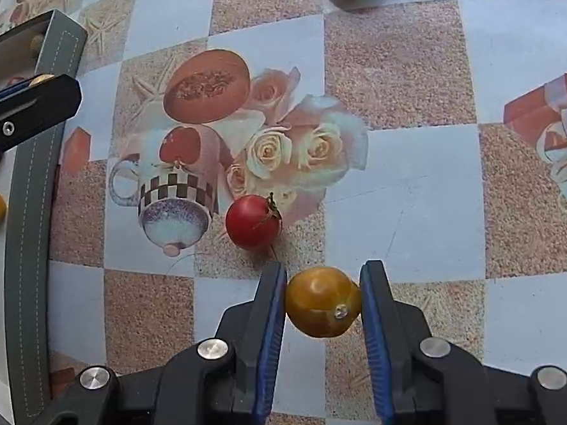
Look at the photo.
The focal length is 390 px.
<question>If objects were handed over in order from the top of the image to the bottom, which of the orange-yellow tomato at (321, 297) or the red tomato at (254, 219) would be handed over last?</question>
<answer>the orange-yellow tomato</answer>
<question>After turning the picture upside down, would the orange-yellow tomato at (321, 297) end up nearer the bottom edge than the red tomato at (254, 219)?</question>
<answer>no</answer>
